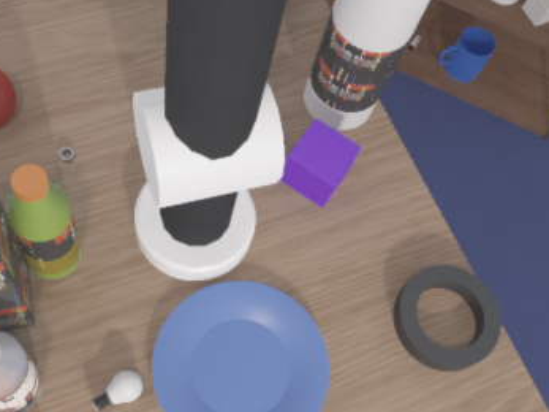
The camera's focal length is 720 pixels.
Quick one: the point at 181,330 or the bottle at 43,222, which is farther out from the camera? -> point at 181,330
What is the distance between the camera and the point at 21,320? [cm] -> 70.7
Find the distance between the bulb at 119,390 and the camera. [cm] -> 69.4
What's the range from the camera to the cube at 318,162? [cm] -> 79.7
If I'm looking through this camera, how far away is the point at 140,311? [cm] -> 75.8
Length of the straight line joining the cube at 318,162 and the bottle at 43,222? [cm] -> 30.5
